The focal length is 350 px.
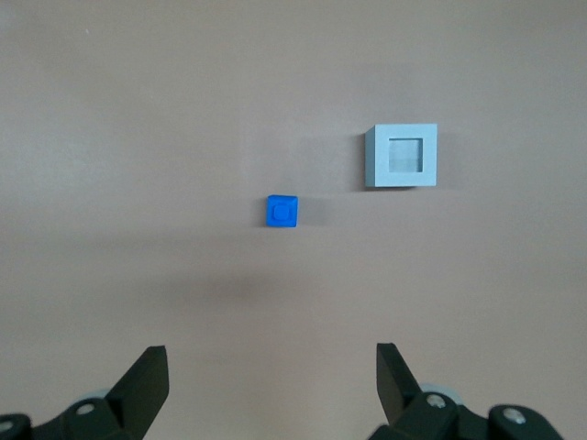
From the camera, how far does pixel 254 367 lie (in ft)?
2.074

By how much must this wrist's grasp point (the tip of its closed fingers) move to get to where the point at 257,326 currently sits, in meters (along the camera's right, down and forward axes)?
(-0.062, 0.135, 0.471)

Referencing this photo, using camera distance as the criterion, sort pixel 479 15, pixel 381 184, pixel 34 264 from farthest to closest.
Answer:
pixel 34 264, pixel 479 15, pixel 381 184

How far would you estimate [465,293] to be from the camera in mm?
618

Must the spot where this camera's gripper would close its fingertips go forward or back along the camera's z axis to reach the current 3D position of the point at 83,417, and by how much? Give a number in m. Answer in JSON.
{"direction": "back", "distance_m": 0.062}

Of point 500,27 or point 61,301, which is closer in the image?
point 500,27

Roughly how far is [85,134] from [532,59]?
2.500 feet

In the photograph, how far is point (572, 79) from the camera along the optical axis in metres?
0.585

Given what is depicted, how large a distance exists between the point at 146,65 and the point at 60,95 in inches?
6.16

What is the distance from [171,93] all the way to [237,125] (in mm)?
122

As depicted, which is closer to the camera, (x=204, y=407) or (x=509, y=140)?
(x=509, y=140)

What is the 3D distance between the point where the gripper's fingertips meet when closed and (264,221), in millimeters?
460

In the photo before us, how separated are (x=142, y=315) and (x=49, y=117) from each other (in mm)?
376

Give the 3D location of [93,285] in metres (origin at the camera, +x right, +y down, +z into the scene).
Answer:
(-0.362, 0.115, 0.621)

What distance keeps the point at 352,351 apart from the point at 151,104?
551 mm

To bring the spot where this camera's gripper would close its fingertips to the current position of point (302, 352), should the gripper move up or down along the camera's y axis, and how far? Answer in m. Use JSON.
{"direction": "down", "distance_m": 0.182}

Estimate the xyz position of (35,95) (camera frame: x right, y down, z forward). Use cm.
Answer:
(-44.3, -21.1, 59.2)

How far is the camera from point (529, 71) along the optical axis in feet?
1.917

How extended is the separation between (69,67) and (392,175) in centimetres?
56.1

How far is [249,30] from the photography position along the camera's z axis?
581mm

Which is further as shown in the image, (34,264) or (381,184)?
(34,264)

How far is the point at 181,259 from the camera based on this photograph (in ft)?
2.020

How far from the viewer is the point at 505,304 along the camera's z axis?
0.620 m

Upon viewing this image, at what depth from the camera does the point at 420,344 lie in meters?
0.627

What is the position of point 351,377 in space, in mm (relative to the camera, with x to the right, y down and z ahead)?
(97, 282, 633)

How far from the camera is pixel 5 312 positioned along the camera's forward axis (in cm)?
62.6

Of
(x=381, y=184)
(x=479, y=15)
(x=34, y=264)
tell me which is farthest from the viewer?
(x=34, y=264)
